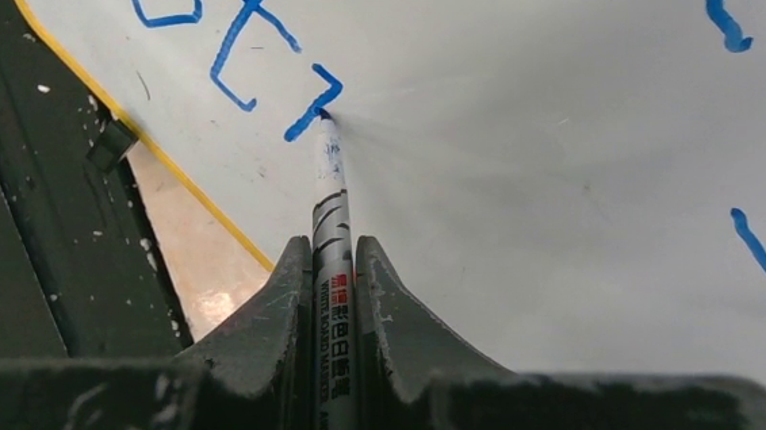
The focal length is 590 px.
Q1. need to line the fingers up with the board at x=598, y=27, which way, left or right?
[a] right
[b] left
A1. a

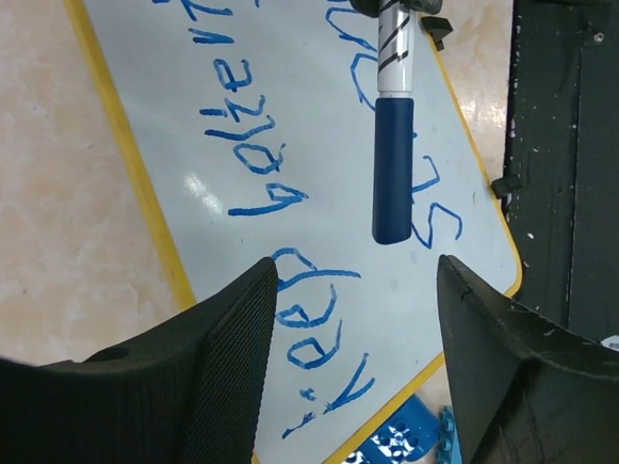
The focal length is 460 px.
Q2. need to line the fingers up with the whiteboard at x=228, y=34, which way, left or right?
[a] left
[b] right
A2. a

